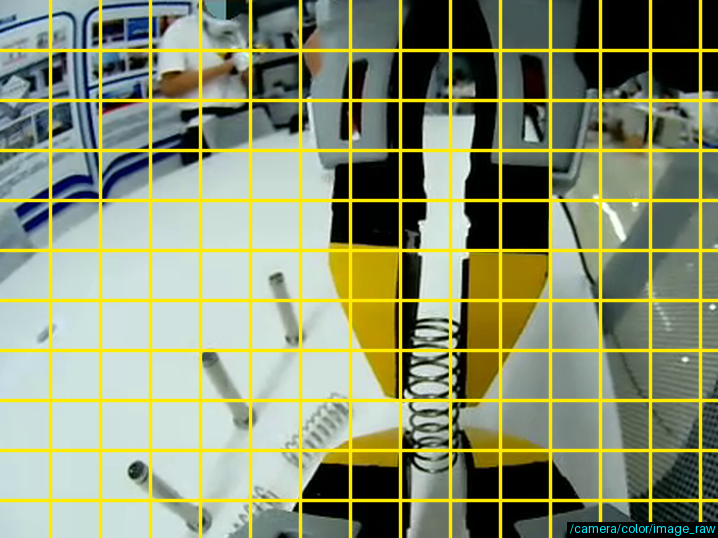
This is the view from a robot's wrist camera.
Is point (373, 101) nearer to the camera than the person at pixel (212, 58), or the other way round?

Point (373, 101).

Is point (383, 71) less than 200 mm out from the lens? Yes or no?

Yes.

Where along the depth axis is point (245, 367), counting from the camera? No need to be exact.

252 mm.

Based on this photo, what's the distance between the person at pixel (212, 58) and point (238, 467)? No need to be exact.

1622 mm.

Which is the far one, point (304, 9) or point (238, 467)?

Point (304, 9).

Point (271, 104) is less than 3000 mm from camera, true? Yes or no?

Yes.

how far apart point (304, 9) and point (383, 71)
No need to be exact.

3224 mm.

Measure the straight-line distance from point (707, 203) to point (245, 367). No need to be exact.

378 mm.

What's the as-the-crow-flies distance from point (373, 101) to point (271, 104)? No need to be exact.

2648 mm.

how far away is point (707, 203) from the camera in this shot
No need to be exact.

160 mm.

